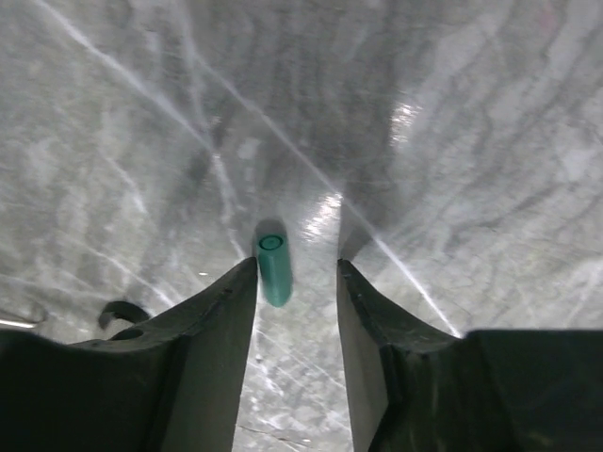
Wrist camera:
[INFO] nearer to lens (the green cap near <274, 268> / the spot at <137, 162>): spot at <137, 162>
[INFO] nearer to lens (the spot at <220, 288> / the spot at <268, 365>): spot at <220, 288>
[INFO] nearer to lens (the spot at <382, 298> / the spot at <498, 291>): spot at <382, 298>
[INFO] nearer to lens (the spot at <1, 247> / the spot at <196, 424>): spot at <196, 424>
